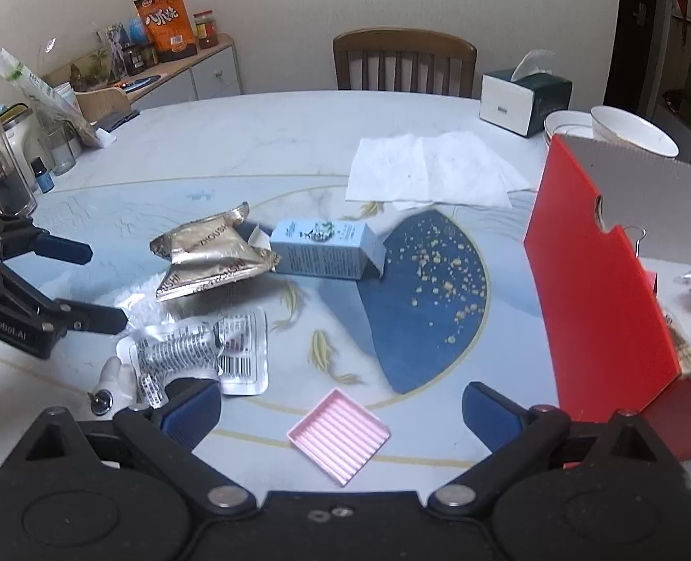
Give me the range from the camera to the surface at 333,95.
0.615 m.
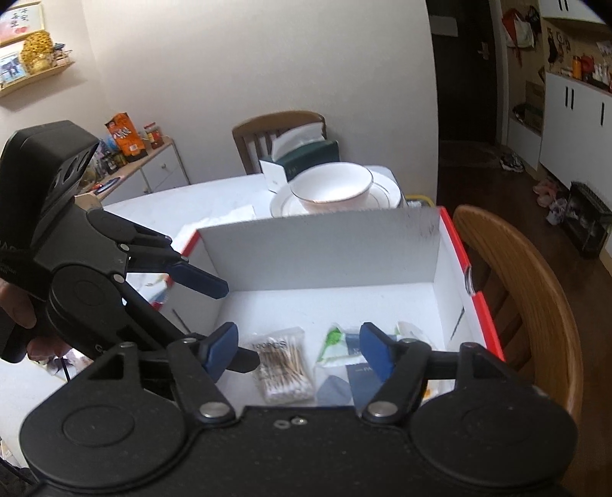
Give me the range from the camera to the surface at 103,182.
1.040 m.
